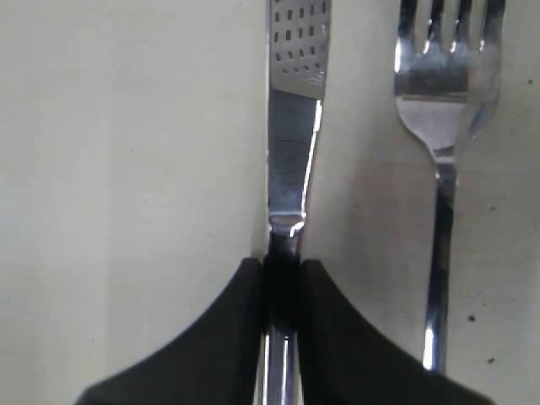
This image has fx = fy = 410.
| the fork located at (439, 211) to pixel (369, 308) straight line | 0.03 metres |
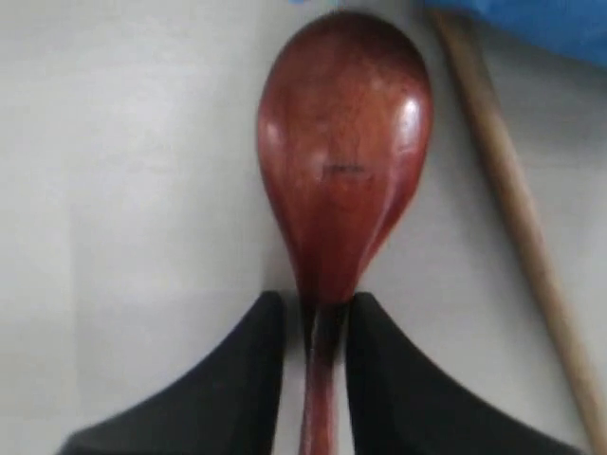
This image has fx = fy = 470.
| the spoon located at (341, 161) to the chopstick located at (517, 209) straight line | 0.04 metres |
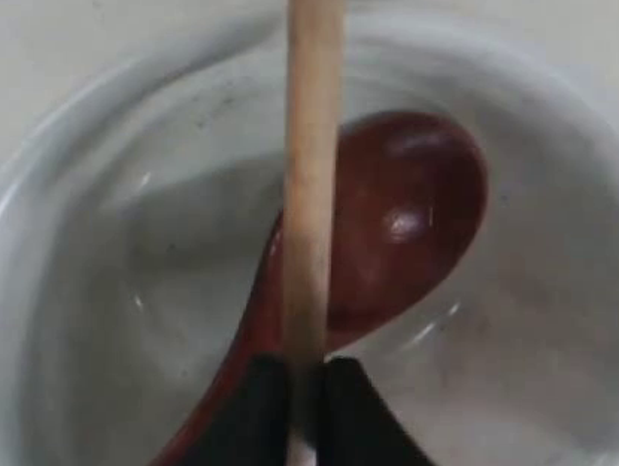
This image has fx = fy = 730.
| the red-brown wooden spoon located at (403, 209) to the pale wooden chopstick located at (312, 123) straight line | 0.05 metres |
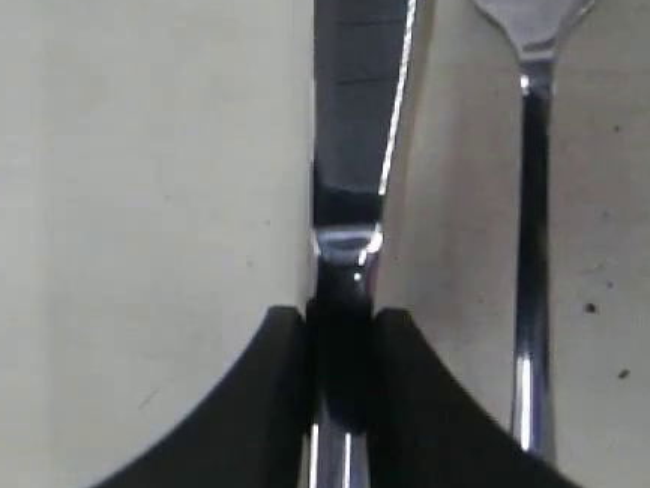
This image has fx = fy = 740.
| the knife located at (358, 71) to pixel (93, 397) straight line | 0.09 metres |
